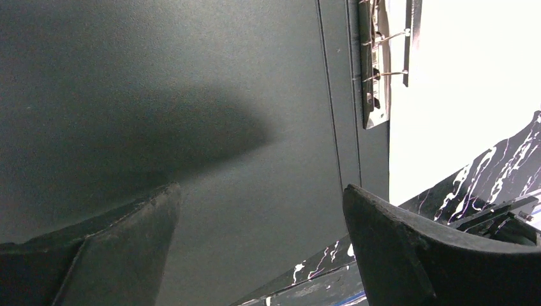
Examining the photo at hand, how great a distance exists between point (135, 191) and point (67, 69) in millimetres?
70

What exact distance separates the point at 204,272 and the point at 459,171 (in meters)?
0.293

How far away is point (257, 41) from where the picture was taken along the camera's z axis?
0.147m

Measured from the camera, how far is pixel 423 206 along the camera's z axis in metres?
0.308

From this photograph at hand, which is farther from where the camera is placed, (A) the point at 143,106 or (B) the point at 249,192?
(B) the point at 249,192

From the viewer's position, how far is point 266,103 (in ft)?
0.543

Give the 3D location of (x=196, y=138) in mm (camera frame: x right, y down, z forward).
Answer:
(-39, -10, 157)

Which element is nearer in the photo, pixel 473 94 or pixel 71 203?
pixel 71 203

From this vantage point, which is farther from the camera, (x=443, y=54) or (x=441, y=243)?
(x=443, y=54)

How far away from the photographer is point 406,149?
0.791 feet

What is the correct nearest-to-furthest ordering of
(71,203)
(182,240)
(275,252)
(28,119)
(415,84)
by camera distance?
(28,119) → (71,203) → (182,240) → (415,84) → (275,252)

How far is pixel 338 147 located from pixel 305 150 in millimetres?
29

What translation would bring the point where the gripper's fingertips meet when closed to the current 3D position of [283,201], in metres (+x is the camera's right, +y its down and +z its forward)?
(0.016, 0.016, 0.059)

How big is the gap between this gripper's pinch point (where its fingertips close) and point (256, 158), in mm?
35

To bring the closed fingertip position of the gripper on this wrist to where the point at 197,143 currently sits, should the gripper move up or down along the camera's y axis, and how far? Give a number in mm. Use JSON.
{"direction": "up", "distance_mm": 25}

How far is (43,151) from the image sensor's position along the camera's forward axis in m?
0.128

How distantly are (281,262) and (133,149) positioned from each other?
16.0 cm

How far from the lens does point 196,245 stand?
19.2cm

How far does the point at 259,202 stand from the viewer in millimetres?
198

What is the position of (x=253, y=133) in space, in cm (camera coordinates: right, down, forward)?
(-0.7, -1.4, 17.1)

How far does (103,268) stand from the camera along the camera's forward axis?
80 millimetres

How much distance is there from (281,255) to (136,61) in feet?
0.604

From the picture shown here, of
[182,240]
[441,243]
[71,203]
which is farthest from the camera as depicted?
[182,240]

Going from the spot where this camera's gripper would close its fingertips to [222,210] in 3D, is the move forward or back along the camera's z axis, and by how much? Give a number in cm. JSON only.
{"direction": "forward", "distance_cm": 3.9}

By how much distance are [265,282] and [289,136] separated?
0.463ft

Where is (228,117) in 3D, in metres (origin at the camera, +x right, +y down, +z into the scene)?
(-0.021, -0.022, 0.160)

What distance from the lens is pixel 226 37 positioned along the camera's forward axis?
14.0 centimetres
